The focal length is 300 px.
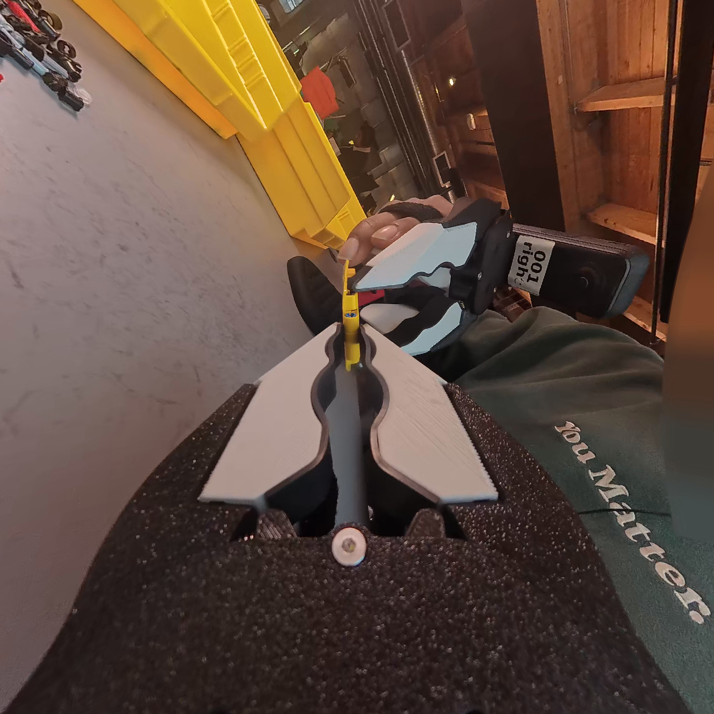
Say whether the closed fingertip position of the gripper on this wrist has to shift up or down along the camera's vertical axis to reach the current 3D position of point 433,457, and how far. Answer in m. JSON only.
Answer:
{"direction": "down", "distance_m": 0.039}

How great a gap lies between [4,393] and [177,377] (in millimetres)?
61

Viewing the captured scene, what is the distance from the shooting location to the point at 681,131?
84.52 inches

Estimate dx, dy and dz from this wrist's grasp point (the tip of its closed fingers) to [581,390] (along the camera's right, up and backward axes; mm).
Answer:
(210, -46, -128)

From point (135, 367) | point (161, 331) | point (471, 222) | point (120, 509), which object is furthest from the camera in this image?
point (471, 222)

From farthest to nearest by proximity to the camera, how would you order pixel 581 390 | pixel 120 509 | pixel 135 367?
pixel 581 390 → pixel 135 367 → pixel 120 509

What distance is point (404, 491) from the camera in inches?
2.70

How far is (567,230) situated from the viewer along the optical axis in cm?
370.5

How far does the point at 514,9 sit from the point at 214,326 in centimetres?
439.5

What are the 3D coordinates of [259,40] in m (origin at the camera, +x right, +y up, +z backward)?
(-0.114, 0.367, -0.348)

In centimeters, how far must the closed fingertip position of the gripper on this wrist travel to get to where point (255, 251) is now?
19.9

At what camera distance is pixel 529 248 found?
0.722 ft

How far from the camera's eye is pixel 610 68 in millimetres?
2841

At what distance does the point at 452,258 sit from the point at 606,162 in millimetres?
4717

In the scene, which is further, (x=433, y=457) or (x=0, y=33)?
(x=0, y=33)

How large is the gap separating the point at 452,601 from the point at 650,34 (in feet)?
14.011

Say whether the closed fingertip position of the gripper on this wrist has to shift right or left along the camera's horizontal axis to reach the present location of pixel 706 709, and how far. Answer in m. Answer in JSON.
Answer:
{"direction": "right", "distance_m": 0.155}

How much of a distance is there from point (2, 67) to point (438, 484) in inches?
9.89

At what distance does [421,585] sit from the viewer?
47 millimetres

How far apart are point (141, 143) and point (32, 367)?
19.1 cm

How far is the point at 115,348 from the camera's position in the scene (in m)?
0.126

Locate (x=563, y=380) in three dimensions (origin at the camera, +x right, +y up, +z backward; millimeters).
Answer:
(203, -23, -294)

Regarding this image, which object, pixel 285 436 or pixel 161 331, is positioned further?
pixel 161 331

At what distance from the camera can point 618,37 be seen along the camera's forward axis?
104.14 inches

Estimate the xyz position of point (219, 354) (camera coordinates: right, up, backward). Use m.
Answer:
(-0.084, 0.002, -0.183)

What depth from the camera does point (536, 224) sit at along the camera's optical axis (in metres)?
3.834
